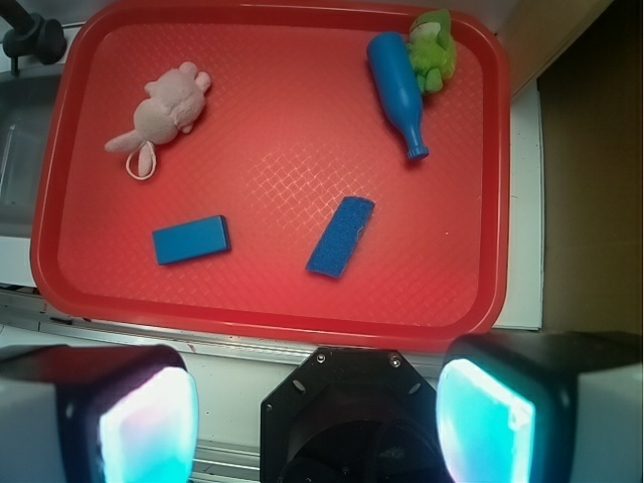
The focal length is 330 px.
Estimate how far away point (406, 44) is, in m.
0.282
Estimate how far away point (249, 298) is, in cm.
28.6
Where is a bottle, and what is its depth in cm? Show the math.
Position in the image: (396, 85)
Edge pixels: (380, 34), (420, 158)
Span in the image = sqrt((420 - 380)^2 + (158 - 34)^2) = 130 px
Actual span ≈ 11.2 cm
Depth = focal length * actual span / span in the image = 330 * 11.2 / 130 = 28.4 cm
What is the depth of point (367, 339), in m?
0.271
